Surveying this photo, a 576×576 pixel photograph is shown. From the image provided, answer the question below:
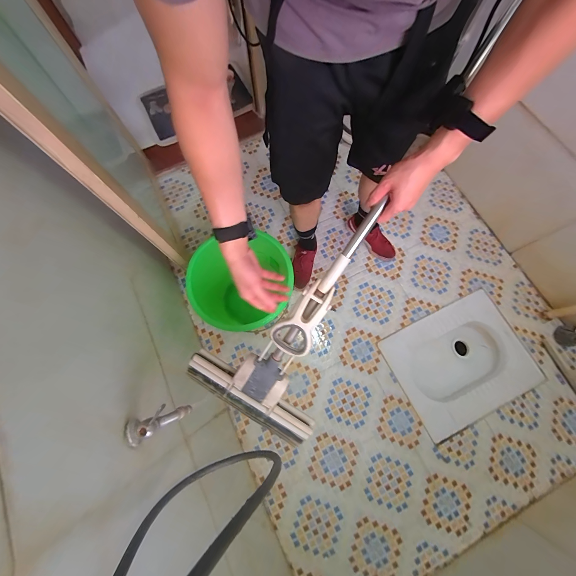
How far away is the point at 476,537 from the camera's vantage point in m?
0.87

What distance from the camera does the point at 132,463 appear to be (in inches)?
16.75

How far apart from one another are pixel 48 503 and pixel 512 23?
762 millimetres

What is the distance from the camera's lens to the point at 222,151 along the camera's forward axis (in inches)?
14.56

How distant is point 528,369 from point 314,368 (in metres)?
0.87

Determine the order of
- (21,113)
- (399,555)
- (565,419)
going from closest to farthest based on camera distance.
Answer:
(21,113)
(399,555)
(565,419)

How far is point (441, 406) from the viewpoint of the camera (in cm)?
102.4

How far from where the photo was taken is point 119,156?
4.022ft

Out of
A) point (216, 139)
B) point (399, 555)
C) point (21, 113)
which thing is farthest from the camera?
point (399, 555)

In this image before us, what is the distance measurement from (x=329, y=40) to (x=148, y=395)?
0.72 meters

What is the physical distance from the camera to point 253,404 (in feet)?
1.93

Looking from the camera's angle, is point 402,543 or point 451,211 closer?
point 402,543

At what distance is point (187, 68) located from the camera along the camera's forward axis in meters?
0.29

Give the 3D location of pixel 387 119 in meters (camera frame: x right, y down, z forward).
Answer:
(0.190, -0.321, 0.485)

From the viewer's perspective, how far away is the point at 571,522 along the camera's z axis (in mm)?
815

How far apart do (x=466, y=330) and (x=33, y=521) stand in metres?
1.47

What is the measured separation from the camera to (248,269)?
0.46 meters

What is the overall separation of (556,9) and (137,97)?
6.366 feet

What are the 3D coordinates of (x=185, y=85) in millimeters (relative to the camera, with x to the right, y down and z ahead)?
(-122, -241, 303)

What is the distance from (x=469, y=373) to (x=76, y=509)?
1324 millimetres

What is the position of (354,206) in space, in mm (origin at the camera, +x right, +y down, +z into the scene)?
(322, -396, 1236)

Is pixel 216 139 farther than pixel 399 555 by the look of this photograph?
No
